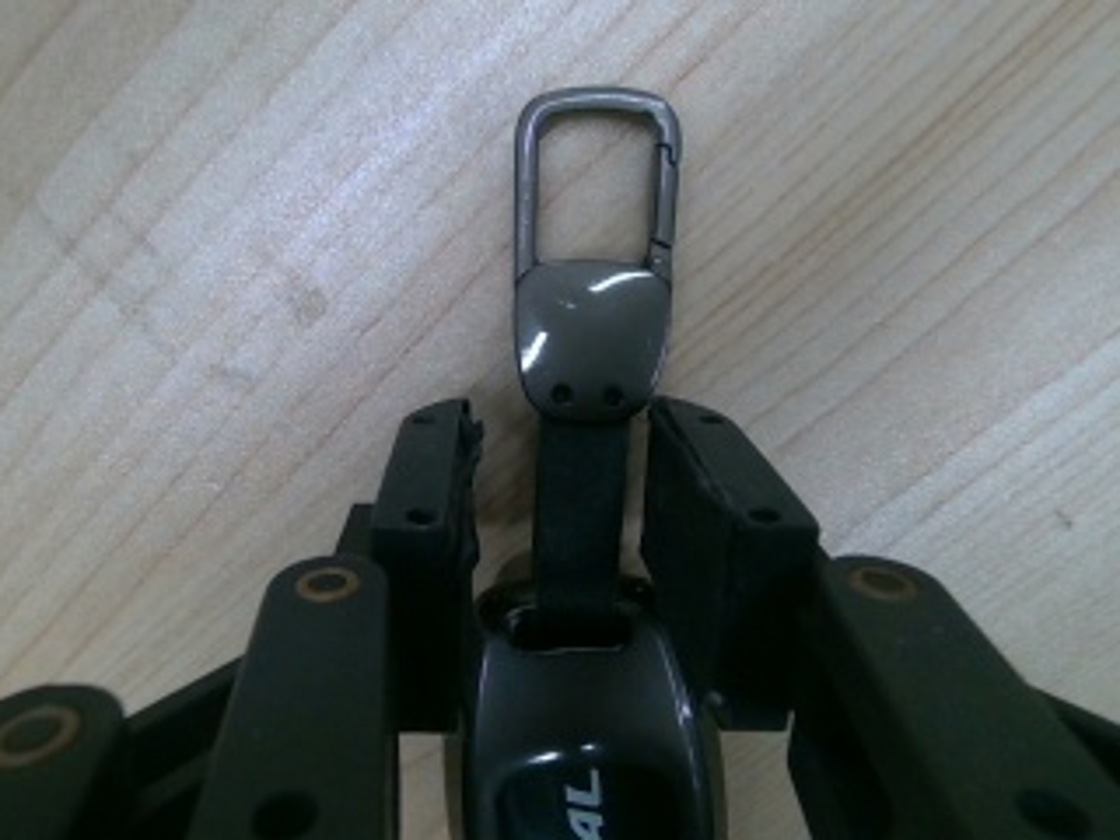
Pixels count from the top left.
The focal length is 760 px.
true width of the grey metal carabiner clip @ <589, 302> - 0.020 m.
